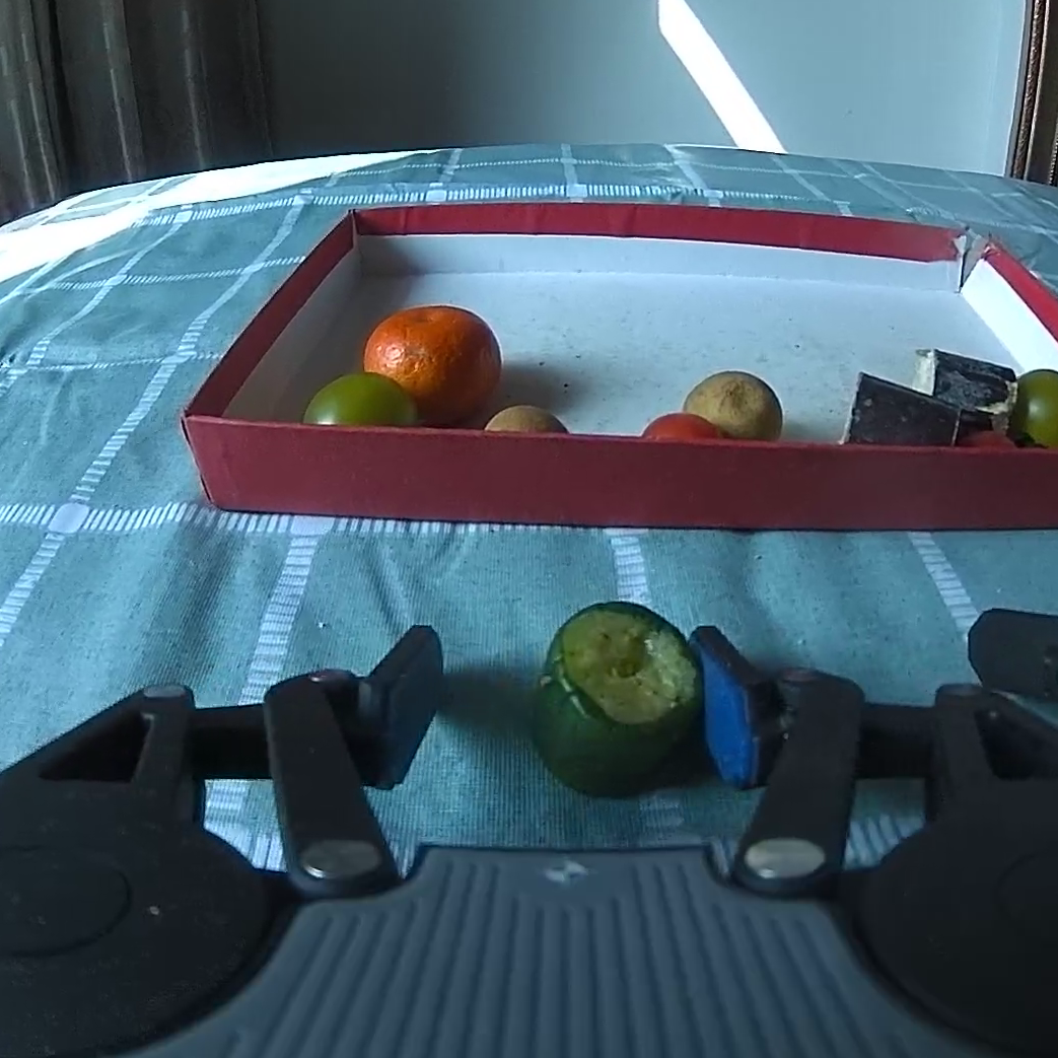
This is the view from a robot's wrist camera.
Between the cut green fruit at pixel 617,697 and the green tomato at pixel 358,400, the one closer to the camera is the cut green fruit.
The true width of the cut green fruit at pixel 617,697 is 29 mm.
The segment joining the cut green fruit at pixel 617,697 and the red box at pixel 623,303 has a length of 228 mm.
